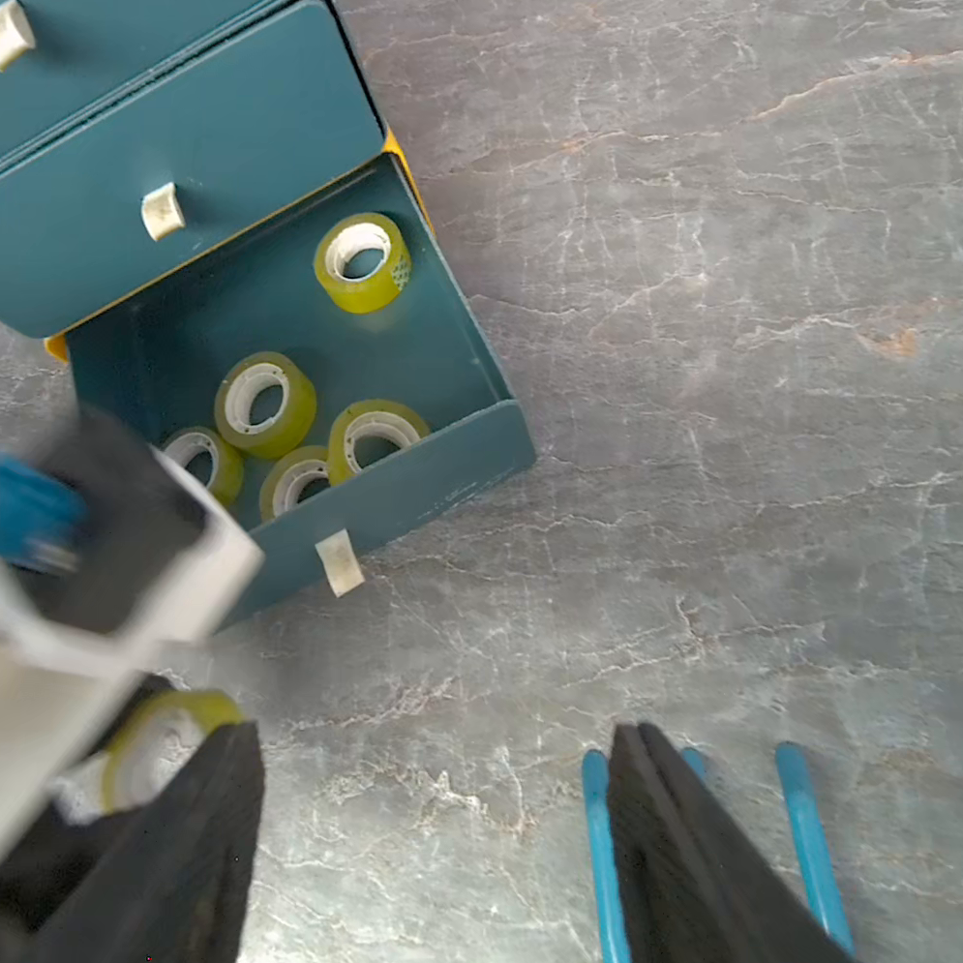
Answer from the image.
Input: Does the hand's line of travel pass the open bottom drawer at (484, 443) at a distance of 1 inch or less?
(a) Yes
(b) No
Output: b
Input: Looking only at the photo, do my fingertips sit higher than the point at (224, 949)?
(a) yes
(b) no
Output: a
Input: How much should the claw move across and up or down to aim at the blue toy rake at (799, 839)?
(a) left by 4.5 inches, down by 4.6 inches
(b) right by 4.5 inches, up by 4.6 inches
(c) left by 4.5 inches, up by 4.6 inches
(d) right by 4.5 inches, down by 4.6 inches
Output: d
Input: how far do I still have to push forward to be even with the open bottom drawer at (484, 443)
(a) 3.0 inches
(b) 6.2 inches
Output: b
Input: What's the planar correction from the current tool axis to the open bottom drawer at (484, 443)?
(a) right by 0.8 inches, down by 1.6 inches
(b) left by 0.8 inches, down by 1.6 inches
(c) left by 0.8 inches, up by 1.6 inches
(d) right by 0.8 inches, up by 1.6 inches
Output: a
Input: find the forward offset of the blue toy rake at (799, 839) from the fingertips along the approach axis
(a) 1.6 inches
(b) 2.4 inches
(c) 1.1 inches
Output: b
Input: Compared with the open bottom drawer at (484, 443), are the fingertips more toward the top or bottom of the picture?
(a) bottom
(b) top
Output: a
